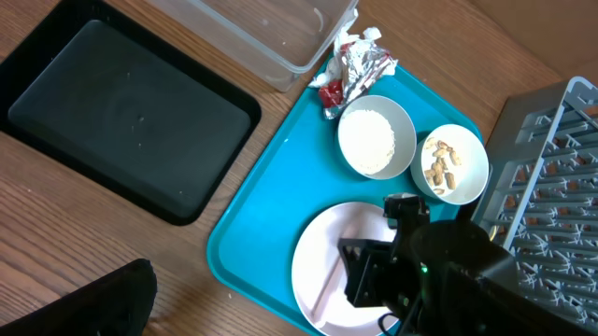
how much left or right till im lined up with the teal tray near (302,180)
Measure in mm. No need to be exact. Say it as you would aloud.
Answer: Three millimetres to the right.
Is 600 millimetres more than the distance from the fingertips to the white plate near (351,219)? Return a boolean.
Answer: True
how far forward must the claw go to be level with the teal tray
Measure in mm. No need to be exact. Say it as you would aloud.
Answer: Three hundred twelve millimetres.
